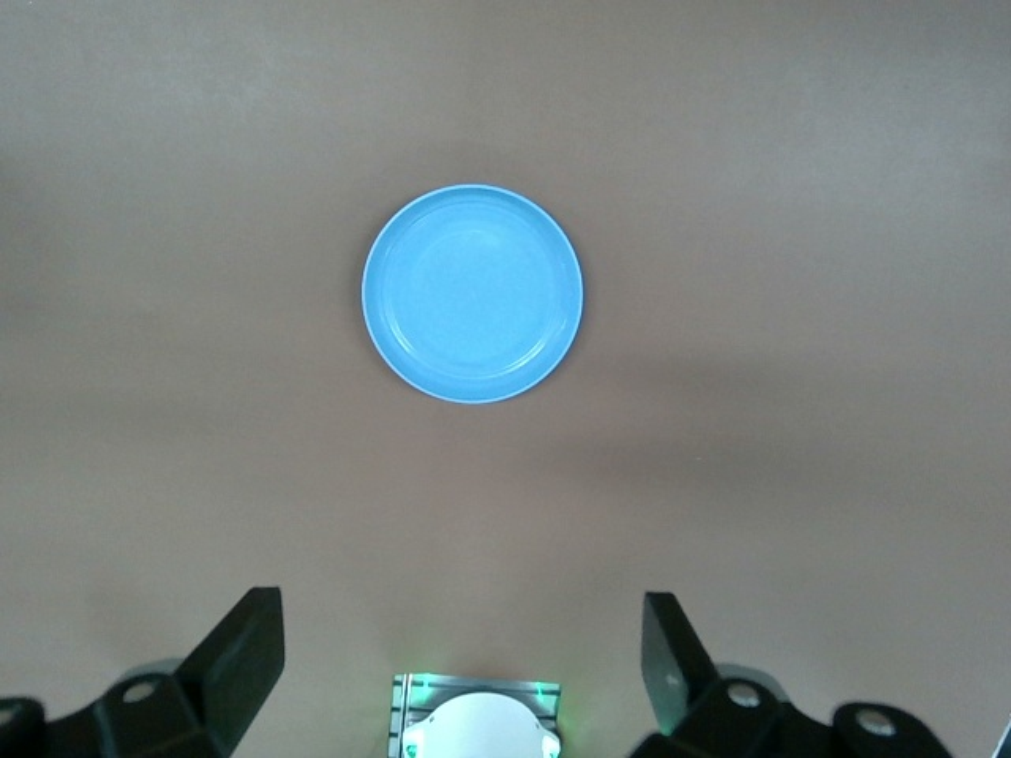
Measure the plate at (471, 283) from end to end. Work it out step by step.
Real size ≈ 20.0 cm
Edges: (362, 293), (582, 293)
Size in the image = 582 − 362 = 220 px
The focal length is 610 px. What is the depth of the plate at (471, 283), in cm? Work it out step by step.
Depth = focal length × real size ÷ size in the image = 610 × 20.0 ÷ 220 = 55.5 cm
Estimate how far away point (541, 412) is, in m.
0.611
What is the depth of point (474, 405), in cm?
60.6
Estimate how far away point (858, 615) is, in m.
0.699
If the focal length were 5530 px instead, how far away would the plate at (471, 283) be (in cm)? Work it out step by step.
Depth = focal length × real size ÷ size in the image = 5530 × 20.0 ÷ 220 = 502.7 cm
